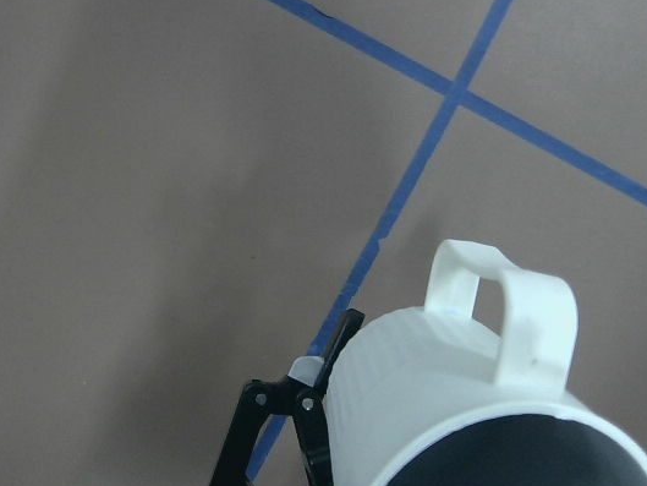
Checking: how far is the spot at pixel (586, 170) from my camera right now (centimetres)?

The spot at pixel (586, 170) sits about 36.6 centimetres away.

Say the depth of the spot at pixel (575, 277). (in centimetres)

Somewhere near 37.6 centimetres.

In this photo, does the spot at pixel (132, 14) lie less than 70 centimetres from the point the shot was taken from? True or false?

true

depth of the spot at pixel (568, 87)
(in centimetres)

The camera is 35.7 centimetres from the spot at pixel (568, 87).

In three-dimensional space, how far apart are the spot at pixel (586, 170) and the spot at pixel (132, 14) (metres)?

They're about 0.296 metres apart.

